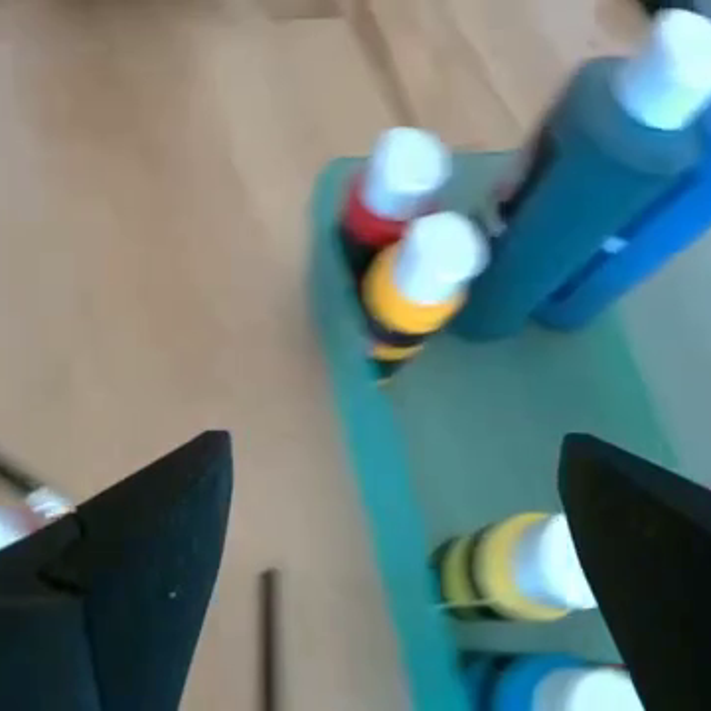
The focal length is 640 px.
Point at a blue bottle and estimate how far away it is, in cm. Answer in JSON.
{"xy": [611, 151], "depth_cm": 20.2}
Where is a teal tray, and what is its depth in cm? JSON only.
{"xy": [664, 382], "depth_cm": 34.0}
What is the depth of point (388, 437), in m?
0.22
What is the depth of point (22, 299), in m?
0.28
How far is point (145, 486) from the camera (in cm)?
8.1
